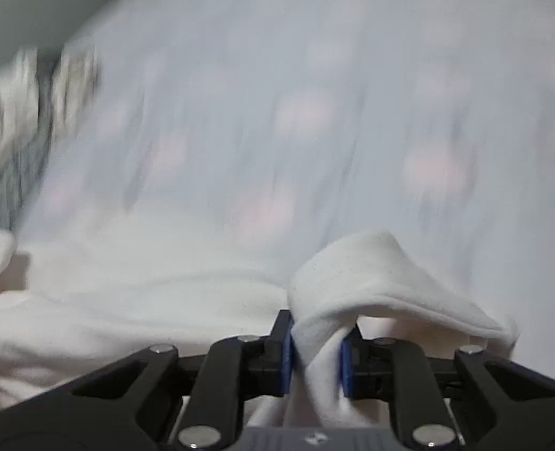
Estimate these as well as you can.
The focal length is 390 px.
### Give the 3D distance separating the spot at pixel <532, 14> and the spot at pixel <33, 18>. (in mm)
The distance separating the spot at pixel <532, 14> and the spot at pixel <33, 18> is roughly 1992mm.

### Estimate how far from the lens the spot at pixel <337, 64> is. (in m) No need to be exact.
The z-distance from the camera to the spot at pixel <337, 64> is 0.55m.

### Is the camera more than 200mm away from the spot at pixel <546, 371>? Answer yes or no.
Yes

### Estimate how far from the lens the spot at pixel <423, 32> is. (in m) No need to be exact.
The spot at pixel <423, 32> lies at roughly 0.57m from the camera.

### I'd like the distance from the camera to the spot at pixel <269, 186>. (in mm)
The estimated depth of the spot at pixel <269, 186> from the camera is 425mm.

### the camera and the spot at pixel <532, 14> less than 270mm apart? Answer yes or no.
No

